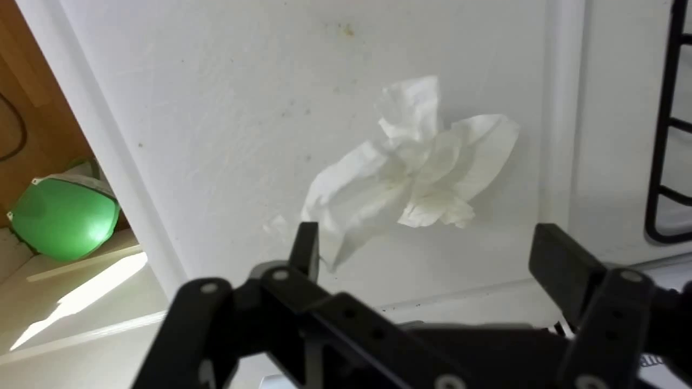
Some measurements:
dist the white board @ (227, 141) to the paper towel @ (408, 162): 111 millimetres
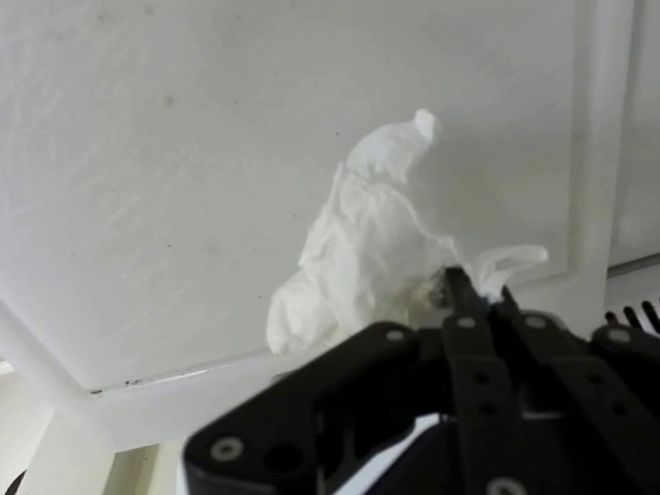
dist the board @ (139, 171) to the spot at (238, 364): 113 millimetres
